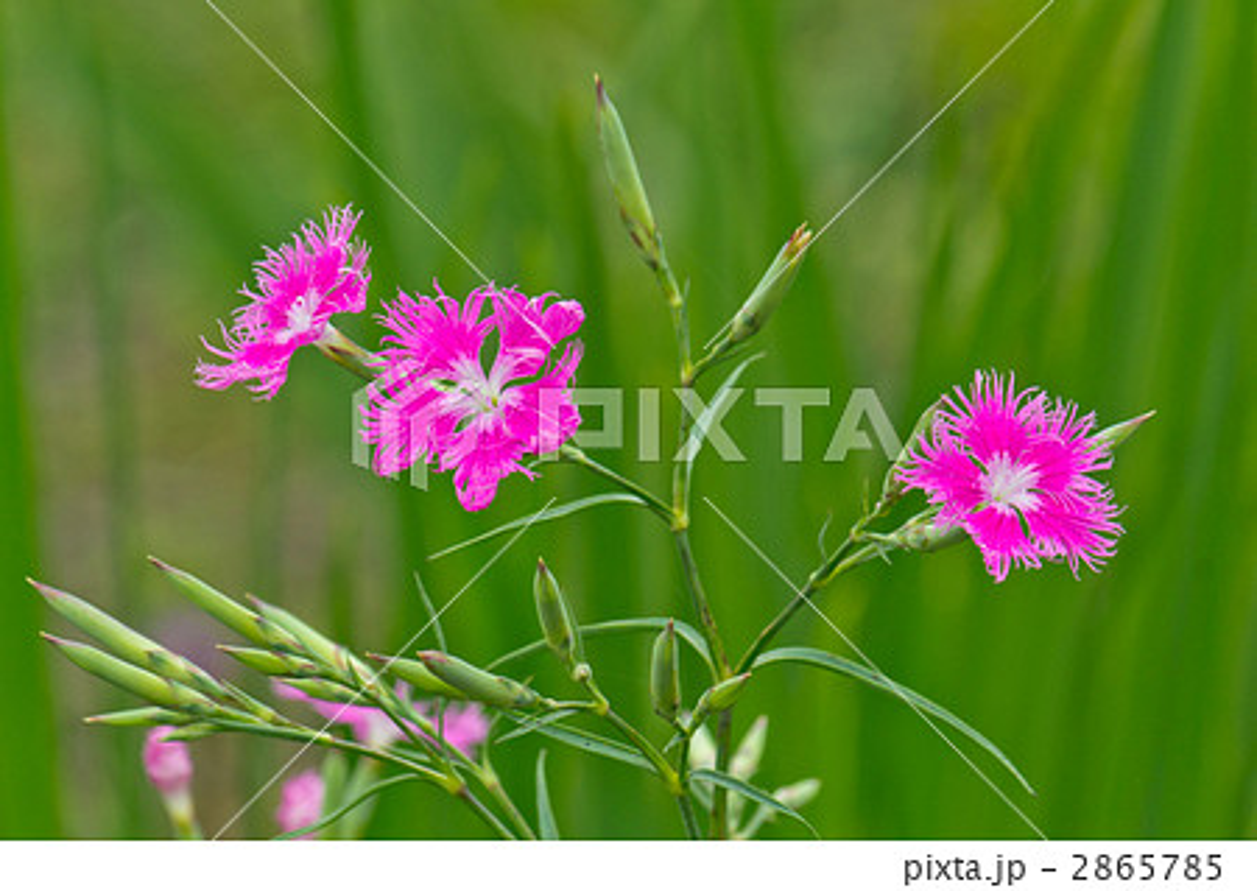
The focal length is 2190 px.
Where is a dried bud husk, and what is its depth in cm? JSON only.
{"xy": [627, 177], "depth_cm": 36.5}
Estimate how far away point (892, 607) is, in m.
0.53
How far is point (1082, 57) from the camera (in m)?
0.52
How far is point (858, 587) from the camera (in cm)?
53.2
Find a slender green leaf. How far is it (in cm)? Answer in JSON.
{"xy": [895, 691], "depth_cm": 33.7}
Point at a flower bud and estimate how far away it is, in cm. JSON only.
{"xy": [127, 641], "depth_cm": 36.4}
